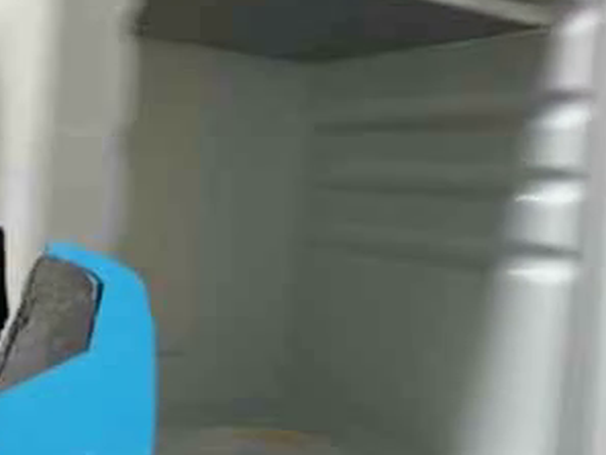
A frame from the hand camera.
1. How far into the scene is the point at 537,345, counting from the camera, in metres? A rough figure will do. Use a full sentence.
The camera sees the point at 537,345 at a depth of 0.40 meters.
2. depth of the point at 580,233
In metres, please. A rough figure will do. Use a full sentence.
The camera's distance to the point at 580,233 comes out to 0.41 meters.
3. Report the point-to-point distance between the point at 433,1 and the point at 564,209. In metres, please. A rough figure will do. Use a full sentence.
The distance from the point at 433,1 to the point at 564,209 is 0.11 meters.
